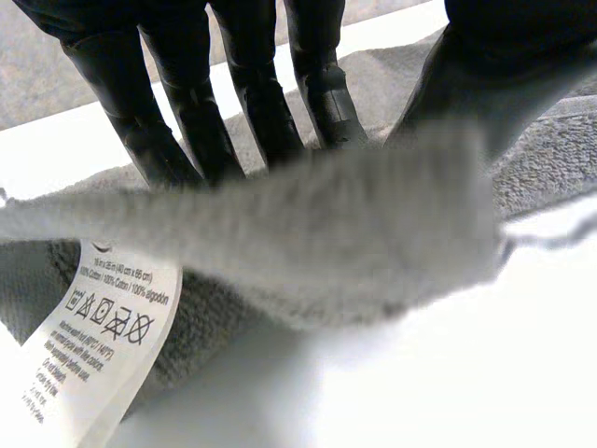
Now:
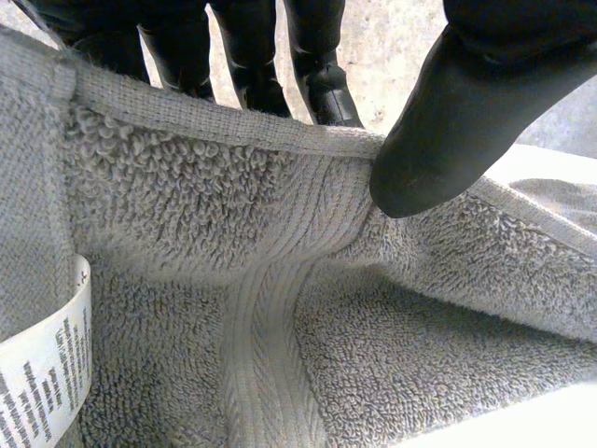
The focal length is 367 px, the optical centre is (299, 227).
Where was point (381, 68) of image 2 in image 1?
out of view
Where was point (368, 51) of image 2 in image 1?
out of view
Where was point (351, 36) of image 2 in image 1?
out of view
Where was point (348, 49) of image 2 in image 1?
out of view
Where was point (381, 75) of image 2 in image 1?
out of view
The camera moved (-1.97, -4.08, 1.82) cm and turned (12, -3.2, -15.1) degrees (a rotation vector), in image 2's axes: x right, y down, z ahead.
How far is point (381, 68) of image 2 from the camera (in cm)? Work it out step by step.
Match in image 1: out of view, so can't triangulate
Depth by eye ≈ 70.3 cm
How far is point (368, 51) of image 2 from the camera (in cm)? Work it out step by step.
Match in image 1: out of view, so can't triangulate
Depth by eye ≈ 67.9 cm
